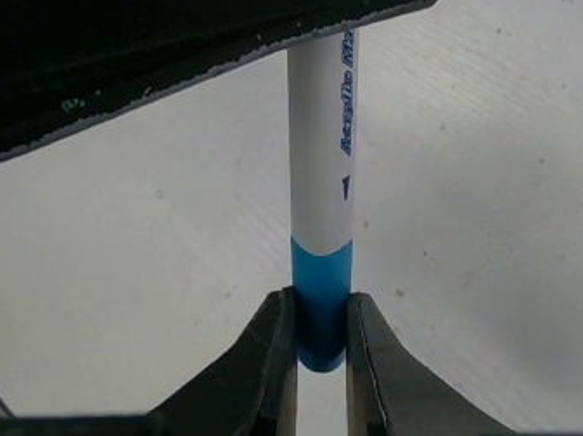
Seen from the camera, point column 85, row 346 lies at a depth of 36.0 cm.
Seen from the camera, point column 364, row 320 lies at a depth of 12.6 cm.
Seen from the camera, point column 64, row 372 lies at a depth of 36.4 cm.
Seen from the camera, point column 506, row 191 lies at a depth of 27.7 cm.
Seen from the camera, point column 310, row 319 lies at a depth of 13.7 cm.
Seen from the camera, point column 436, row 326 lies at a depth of 28.4 cm.
